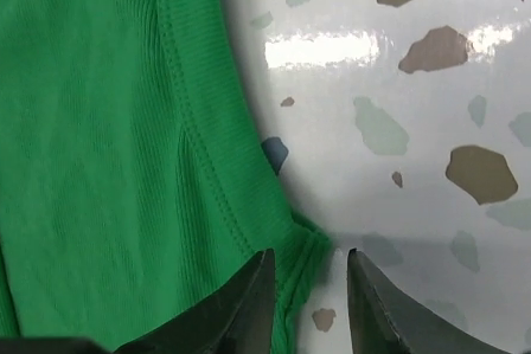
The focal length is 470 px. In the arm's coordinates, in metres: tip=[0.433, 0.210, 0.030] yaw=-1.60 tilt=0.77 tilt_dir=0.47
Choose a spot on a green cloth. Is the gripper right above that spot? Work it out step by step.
Green cloth: pixel (103, 187)
Going straight down, the gripper lands at: (328, 249)
Offset right in the image ~ -0.104 m
Offset up in the image ~ 0.015 m
Image right, in the arm's axes = (cos(yaw), sin(yaw)) = (cos(-1.60), sin(-1.60)) = (-0.029, -1.000)
Image up, in the arm's axes = (-sin(yaw), cos(yaw)) = (1.000, -0.029)
Move = offset right * image right + offset up * image up = -0.104 * (-0.029, -1.000) + 0.015 * (1.000, -0.029) = (0.018, 0.104) m
Target = tip + move = (0.433, 0.210) + (0.018, 0.104) = (0.451, 0.314) m
Distance to move = sqrt(0.018**2 + 0.104**2) = 0.106 m
Lined up (within 0.02 m)? 0.106 >= 0.02, so no
